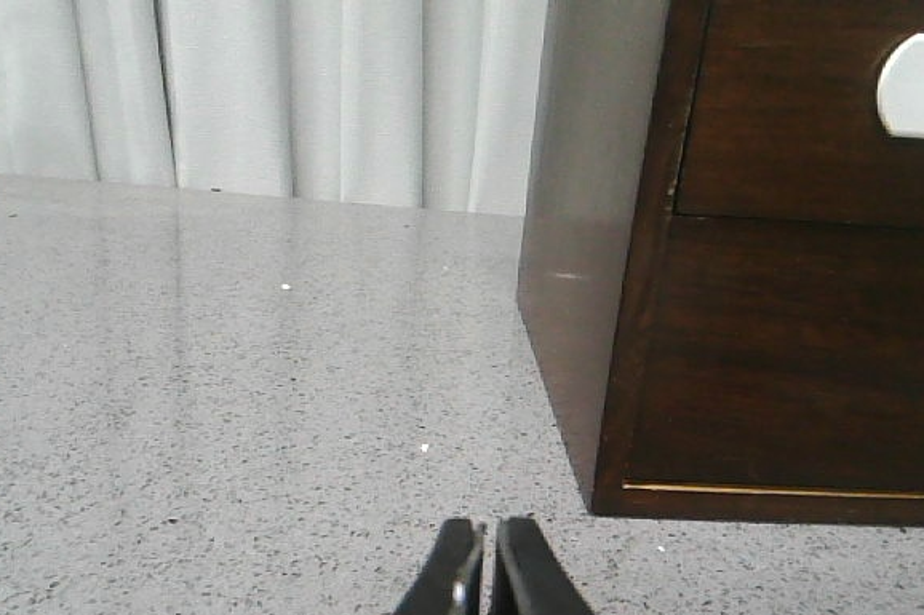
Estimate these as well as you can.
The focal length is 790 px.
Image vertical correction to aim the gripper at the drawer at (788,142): Up
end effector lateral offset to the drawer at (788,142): Right: 9.5 centimeters
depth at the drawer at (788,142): 24.8 centimeters
